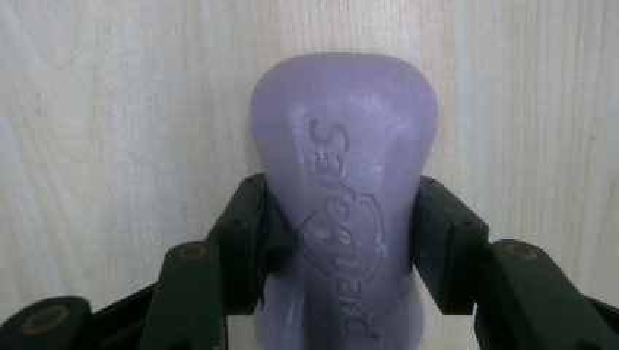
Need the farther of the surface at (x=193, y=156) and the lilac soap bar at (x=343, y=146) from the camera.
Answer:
The surface at (x=193, y=156) is farther.
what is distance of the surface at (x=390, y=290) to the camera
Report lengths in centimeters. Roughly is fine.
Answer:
Maybe 8 cm.
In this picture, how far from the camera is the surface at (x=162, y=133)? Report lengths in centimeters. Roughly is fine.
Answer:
Its depth is about 11 cm.
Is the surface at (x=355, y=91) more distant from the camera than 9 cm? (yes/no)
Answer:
No.
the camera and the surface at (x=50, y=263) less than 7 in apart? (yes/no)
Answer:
Yes.
